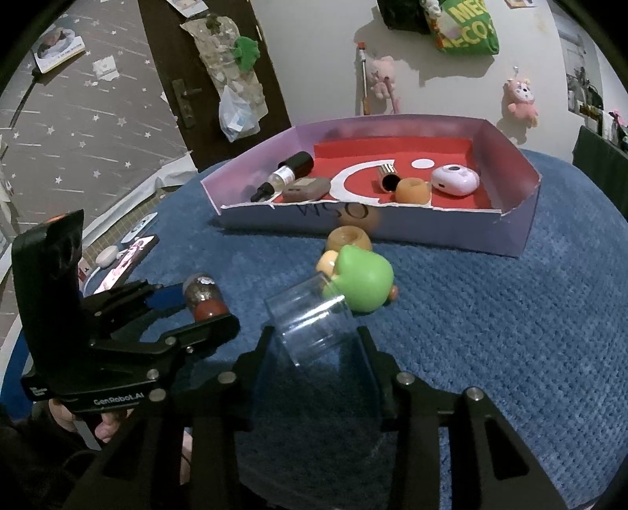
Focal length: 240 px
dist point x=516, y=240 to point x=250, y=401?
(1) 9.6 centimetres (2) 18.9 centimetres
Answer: 2
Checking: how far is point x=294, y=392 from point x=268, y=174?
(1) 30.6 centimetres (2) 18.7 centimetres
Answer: 1
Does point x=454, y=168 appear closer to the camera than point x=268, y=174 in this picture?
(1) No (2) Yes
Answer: 2
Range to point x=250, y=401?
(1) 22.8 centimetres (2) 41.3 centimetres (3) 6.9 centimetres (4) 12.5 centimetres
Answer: 3
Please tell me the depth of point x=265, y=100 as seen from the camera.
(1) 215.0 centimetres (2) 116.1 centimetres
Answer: 2
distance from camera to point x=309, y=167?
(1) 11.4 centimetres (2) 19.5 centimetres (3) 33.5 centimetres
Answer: 3
